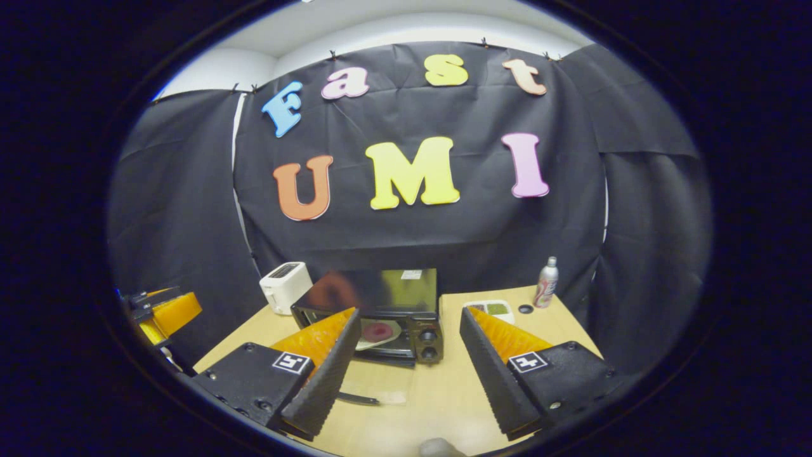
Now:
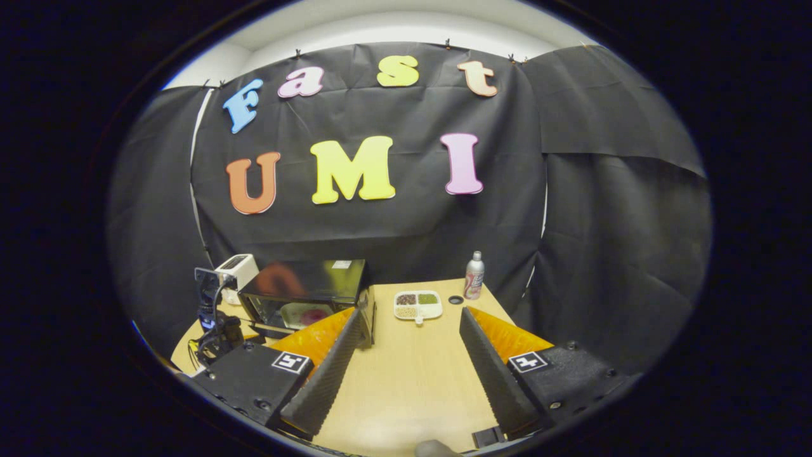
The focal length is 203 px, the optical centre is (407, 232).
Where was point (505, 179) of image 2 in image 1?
[568, 181]
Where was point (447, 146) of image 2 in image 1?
[509, 146]
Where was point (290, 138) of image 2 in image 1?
[342, 141]
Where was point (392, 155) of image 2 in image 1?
[453, 157]
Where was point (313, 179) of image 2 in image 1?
[371, 183]
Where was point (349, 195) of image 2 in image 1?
[410, 200]
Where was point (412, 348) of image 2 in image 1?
hidden
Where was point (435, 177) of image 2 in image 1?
[500, 179]
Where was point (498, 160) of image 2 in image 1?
[559, 160]
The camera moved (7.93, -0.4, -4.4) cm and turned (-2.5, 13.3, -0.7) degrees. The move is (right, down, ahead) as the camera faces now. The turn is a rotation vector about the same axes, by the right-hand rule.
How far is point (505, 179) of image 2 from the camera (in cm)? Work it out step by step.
Same point in image 1: (568, 181)
Lens distortion: too large to triangulate
Depth by eye ≈ 77.4 cm
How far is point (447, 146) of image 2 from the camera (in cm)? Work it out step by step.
Same point in image 1: (509, 146)
Lens distortion: too large to triangulate
Depth by eye ≈ 72.5 cm
